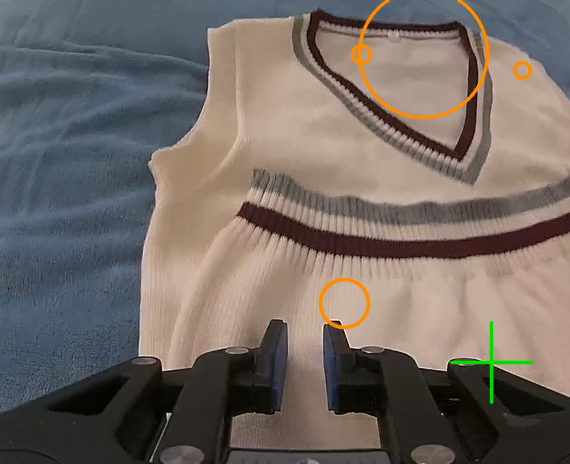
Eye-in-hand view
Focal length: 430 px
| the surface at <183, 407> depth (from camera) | 7.7 cm. |
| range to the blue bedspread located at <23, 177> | 19.9 cm. |
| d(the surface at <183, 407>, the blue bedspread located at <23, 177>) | 18.3 cm. |
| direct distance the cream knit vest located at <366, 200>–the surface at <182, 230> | 11.7 cm. |
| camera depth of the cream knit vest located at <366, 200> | 26.1 cm. |
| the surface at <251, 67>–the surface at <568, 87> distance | 34.9 cm. |
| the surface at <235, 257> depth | 19.9 cm. |
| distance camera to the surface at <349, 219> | 24.8 cm. |
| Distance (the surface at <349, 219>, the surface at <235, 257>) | 8.0 cm. |
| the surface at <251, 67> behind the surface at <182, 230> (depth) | 11.6 cm. |
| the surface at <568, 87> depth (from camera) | 38.3 cm. |
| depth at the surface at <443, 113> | 33.2 cm. |
